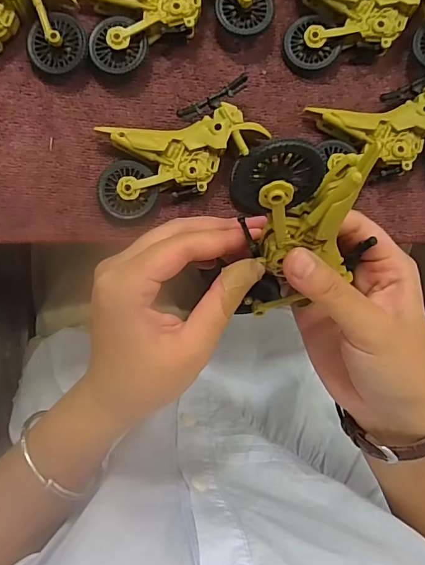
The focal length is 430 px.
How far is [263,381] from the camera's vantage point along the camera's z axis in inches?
16.12

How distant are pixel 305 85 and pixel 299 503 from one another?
27.1cm

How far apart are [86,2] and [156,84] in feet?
0.201

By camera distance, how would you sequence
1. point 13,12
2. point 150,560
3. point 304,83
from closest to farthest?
point 150,560 < point 13,12 < point 304,83

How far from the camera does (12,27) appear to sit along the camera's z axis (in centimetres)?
25.7

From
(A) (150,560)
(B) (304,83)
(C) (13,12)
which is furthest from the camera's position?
(B) (304,83)

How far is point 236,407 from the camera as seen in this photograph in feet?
1.220

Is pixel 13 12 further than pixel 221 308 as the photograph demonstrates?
Yes

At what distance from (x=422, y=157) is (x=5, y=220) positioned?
27.6cm

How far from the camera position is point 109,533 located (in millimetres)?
210

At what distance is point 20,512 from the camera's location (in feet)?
0.772

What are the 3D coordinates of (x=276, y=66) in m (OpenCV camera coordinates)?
(0.042, -0.143, 0.291)

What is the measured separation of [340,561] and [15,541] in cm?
17.2

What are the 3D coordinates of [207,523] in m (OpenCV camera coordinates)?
(-0.003, 0.127, 0.226)

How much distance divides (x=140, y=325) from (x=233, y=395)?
0.204 m

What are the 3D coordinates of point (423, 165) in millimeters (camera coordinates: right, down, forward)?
(141, -78, 299)

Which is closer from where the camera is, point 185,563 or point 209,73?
point 185,563

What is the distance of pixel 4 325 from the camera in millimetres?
460

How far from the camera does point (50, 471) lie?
235mm

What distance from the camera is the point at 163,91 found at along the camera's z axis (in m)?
0.282

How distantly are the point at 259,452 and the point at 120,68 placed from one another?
281mm

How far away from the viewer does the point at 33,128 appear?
269 mm
